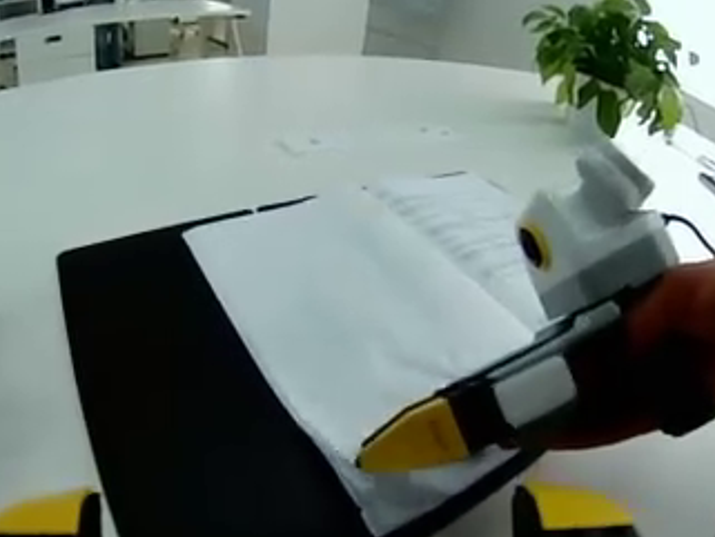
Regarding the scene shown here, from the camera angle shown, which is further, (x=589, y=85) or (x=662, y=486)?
(x=589, y=85)

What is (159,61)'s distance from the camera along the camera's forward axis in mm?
4029

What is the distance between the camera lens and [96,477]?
0.649 feet

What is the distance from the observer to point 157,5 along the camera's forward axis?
7.500ft

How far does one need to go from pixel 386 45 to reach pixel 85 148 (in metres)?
3.461

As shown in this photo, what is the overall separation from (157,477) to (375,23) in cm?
391.9

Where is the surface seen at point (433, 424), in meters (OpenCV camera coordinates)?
(0.035, 0.069, 0.200)

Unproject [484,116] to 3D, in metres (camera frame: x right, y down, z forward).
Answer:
(0.250, -0.292, 0.858)

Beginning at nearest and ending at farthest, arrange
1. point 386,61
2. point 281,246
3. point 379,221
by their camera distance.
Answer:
1. point 281,246
2. point 379,221
3. point 386,61

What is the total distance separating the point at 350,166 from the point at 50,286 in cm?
35.9

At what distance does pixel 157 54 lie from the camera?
417.9 centimetres

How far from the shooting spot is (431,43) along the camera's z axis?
10.376 ft

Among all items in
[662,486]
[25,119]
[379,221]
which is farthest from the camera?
[25,119]

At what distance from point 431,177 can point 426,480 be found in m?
0.385

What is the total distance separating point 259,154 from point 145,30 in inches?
180.32

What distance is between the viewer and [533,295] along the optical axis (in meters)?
0.374

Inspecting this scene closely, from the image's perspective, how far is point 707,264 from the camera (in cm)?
18.2

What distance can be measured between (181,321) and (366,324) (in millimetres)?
127

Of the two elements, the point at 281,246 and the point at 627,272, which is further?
the point at 281,246

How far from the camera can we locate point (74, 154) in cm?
49.5

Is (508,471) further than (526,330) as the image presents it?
No

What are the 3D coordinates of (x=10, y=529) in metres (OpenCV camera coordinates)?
(-0.070, 0.054, 0.066)

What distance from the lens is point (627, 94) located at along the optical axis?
2.609ft
